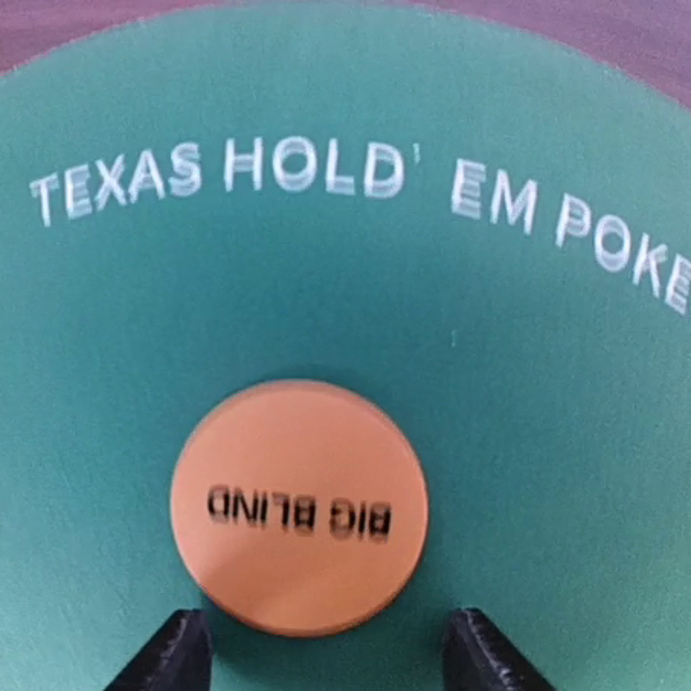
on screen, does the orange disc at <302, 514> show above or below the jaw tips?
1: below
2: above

2

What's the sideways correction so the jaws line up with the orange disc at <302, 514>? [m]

left 0.005 meters

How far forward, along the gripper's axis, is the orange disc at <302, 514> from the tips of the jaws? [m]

0.013 meters

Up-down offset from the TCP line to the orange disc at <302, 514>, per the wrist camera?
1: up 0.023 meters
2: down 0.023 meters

1

